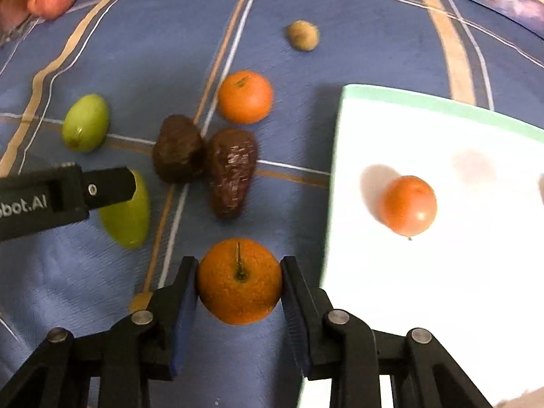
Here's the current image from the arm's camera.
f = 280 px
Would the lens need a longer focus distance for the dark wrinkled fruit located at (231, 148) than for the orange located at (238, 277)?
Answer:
yes
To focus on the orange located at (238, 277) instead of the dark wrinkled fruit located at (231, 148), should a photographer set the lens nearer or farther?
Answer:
nearer
